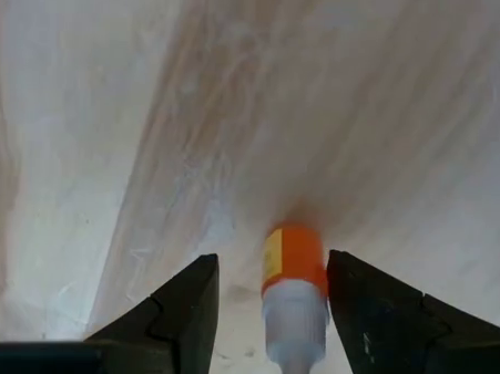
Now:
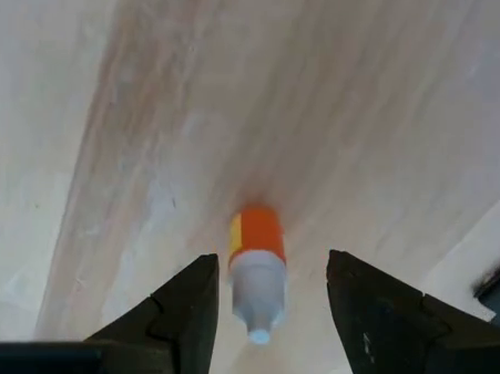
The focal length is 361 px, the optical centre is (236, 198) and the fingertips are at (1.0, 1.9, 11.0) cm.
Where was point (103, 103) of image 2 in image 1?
[161, 115]
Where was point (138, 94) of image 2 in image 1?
[201, 105]
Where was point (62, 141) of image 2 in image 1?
[115, 156]
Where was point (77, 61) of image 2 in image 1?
[132, 69]
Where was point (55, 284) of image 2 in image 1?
[104, 299]
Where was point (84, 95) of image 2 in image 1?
[140, 107]
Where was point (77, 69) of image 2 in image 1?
[132, 77]
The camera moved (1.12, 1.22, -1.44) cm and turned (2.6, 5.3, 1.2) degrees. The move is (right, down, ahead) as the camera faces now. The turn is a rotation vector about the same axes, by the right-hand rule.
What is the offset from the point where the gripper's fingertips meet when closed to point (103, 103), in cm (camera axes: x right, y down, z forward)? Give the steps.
In image 1: (161, 115)
Lens distortion: small
Corrected for the turn = (161, 115) rotated by (-2.6, -5.3, -1.2) degrees = (125, 132)
Parallax in y = 132 - 103 = 29 px
Pixels from centre = 132 - 198 = -66 px
Depth = (focal length * move down - pixels from centre * move ahead) / parallax = (361 * 1.22 - (-66) * (-1.44)) / 29 = (440.42 - 95.04) / 29 = 345.38 / 29 = 11.9 cm
Right of the camera = (x - centre x) * depth / focal length = (103 - 236) * 11.9 / 361 = -4.4 cm
Down from the camera = (y - centre y) * depth / focal length = (103 - 198) * 11.9 / 361 = -3.1 cm
From the fingertips = (right, down, depth) - fingertips = (-4.4, -3.1, 11.9) - (1.0, 1.9, 11.0) = (-5.4, -5.0, 0.9) cm
Would closing now pinch that exact spot? no
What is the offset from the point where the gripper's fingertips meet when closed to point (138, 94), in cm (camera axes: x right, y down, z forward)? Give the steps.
In image 1: (201, 105)
Lens distortion: small
Corrected for the turn = (201, 105) rotated by (-2.6, -5.3, -1.2) degrees = (166, 122)
Parallax in x = 166 - 138 = 28 px
Pixels from centre = 166 - 236 = -70 px
Depth = (focal length * move right - pixels from centre * move ahead) / parallax = (361 * 1.12 - (-70) * (-1.44)) / 28 = (404.32 - 100.8) / 28 = 303.52 / 28 = 10.8 cm
Right of the camera = (x - centre x) * depth / focal length = (138 - 236) * 10.8 / 361 = -2.9 cm
Down from the camera = (y - centre y) * depth / focal length = (94 - 198) * 10.8 / 361 = -3.1 cm
From the fingertips = (right, down, depth) - fingertips = (-2.9, -3.1, 10.8) - (1.0, 1.9, 11.0) = (-3.9, -5.0, -0.2) cm
Would closing now pinch that exact spot? no
